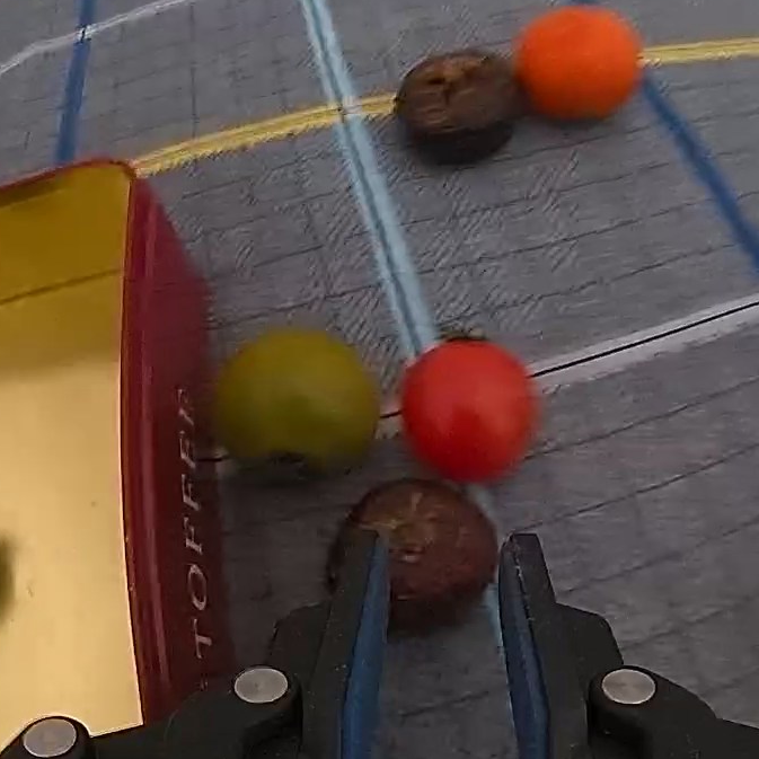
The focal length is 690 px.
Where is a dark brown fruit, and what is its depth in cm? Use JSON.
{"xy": [437, 537], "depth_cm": 13.6}
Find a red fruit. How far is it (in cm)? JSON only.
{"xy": [468, 395], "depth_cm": 14.6}
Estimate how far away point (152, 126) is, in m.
0.224
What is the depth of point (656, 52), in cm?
22.9
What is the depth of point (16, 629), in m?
0.149
